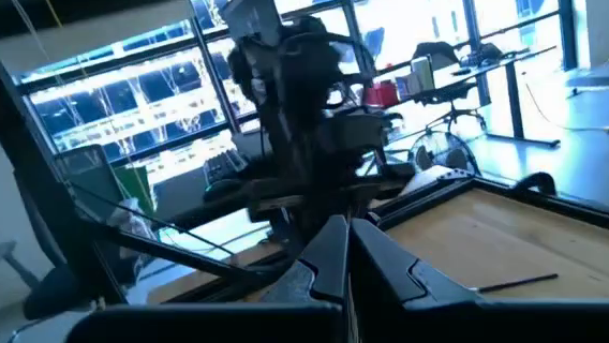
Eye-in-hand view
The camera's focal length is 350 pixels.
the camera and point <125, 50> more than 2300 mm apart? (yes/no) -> Yes
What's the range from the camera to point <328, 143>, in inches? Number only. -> 13.2
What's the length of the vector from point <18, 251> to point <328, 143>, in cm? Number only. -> 293.0
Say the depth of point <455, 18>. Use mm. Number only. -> 3678
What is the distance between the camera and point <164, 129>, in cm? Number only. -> 336.7
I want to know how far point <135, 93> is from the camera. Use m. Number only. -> 3.276
